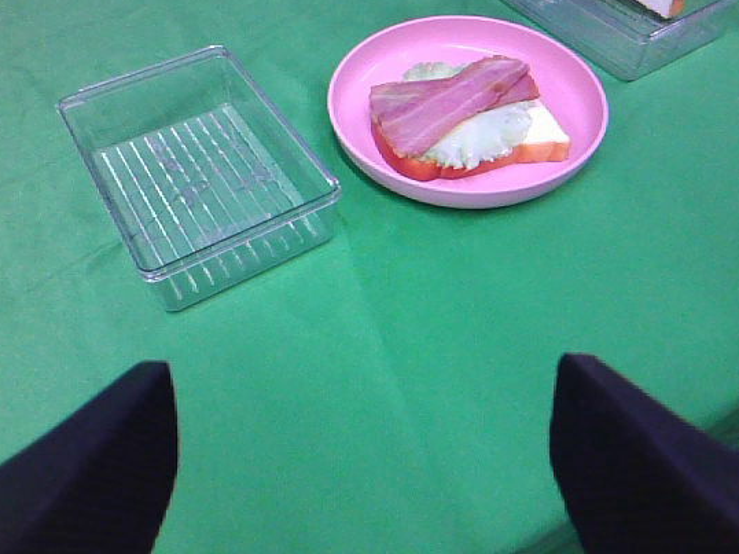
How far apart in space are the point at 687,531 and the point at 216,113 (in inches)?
20.44

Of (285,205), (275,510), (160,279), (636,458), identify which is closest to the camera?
(636,458)

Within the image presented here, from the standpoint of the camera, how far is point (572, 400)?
4.43 inches

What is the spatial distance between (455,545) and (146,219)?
294 millimetres

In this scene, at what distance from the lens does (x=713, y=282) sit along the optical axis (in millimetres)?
444

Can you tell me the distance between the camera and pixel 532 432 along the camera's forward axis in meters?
0.383

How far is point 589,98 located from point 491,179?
4.31 inches

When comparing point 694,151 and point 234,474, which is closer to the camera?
point 234,474

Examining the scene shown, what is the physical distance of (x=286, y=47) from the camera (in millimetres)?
601

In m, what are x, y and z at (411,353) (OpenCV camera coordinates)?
(0.025, 0.046, 0.412)

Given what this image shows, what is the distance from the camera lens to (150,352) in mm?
413

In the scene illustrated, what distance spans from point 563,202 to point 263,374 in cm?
24.4

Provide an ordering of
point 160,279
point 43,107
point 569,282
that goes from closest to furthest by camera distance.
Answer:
point 160,279
point 569,282
point 43,107

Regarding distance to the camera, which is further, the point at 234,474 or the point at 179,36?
the point at 179,36

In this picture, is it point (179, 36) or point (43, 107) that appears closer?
point (43, 107)

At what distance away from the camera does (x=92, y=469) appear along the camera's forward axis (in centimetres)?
8.8

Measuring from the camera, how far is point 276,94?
56.2cm

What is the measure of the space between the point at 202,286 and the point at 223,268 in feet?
0.058

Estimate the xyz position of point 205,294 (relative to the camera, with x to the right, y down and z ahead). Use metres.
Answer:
(-0.105, 0.011, 0.434)

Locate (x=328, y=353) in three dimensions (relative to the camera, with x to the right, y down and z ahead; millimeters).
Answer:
(-24, 46, 412)

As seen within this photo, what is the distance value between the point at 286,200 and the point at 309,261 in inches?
2.37

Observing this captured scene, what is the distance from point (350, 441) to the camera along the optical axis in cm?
37.9

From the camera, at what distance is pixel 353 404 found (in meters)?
0.392
